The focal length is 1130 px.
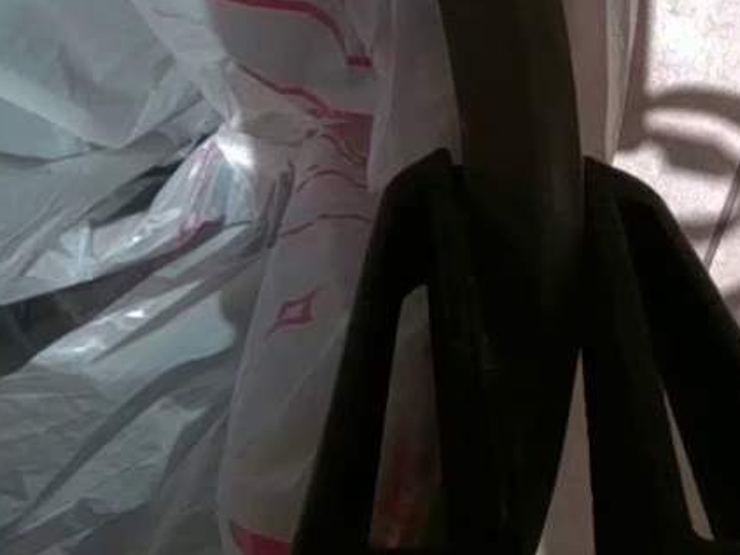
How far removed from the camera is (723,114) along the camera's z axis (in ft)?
1.22

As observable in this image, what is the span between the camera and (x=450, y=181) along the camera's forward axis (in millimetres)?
115

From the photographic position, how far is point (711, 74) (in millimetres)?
367

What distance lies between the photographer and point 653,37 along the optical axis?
0.37m
